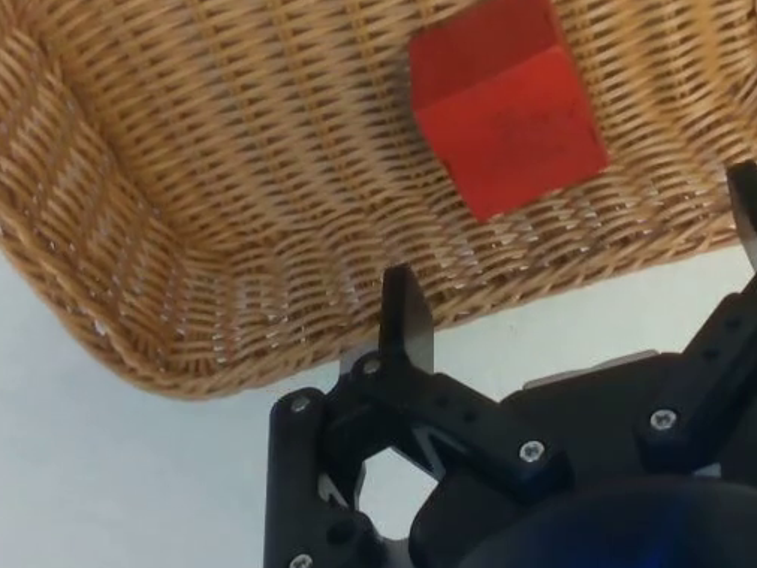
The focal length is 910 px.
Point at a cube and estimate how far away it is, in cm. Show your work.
Pixel: (504, 99)
Edges: (464, 12), (537, 197)
Span in the image = √((537 - 464)² + (197 - 12)²) = 199 px
True span ≈ 6.8 cm
Distance from the camera = focal length · true span / span in the image = 910 · 6.8 / 199 = 31.1 cm
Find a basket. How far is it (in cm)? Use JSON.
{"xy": [157, 208], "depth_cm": 35.7}
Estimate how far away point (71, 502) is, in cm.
49.4
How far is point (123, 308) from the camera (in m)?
0.340
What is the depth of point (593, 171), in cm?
30.3
